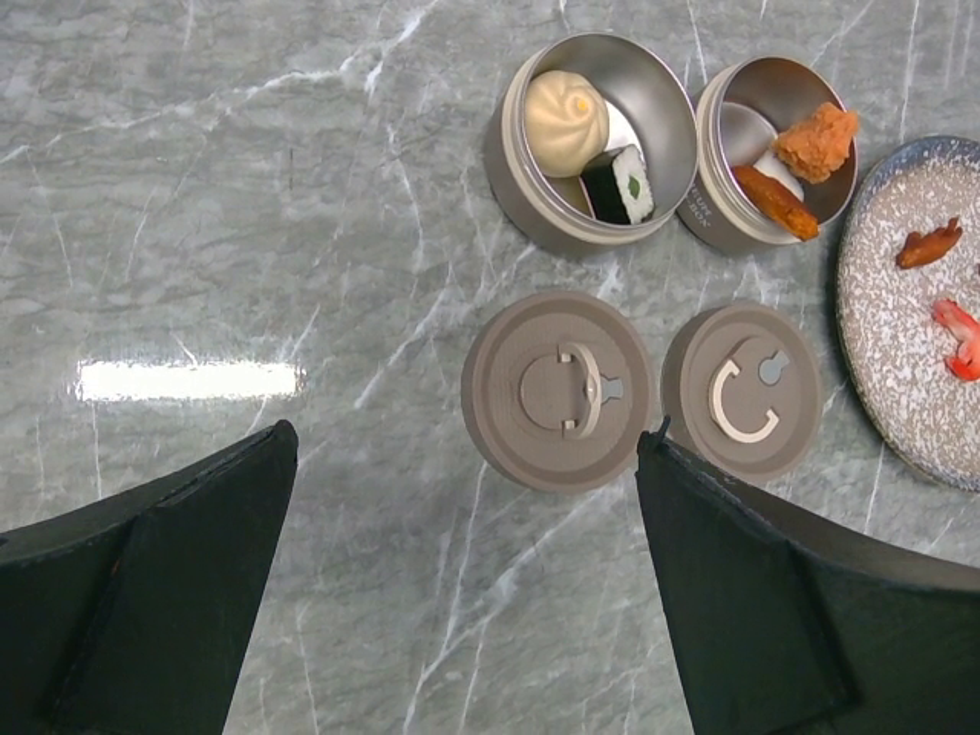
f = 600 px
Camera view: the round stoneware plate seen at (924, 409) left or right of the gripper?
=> Right.
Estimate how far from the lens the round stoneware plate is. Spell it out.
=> Seventeen inches.
